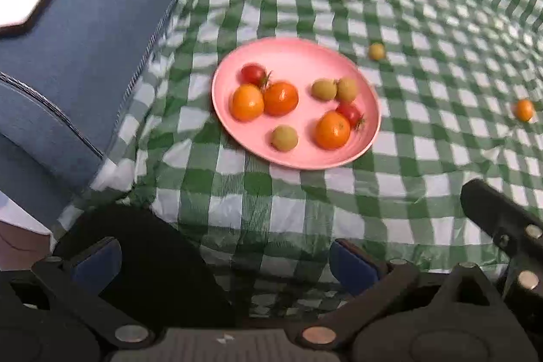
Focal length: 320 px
What's the green fruit @ <284, 137>'s width? -> ~29 mm
Tell me the distance between the green fruit @ <284, 137> and the orange fruit @ <332, 131>. -> ~53 mm
What's the distance from my viewpoint to the pink plate @ <296, 61>? -> ~408 mm
